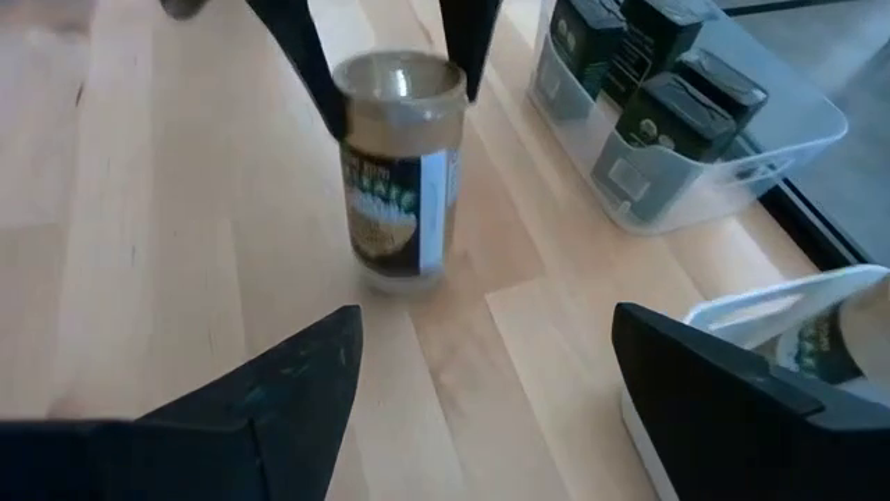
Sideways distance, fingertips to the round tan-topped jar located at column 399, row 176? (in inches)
Left by 1.2 in
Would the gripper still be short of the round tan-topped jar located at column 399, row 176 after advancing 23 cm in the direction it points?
No
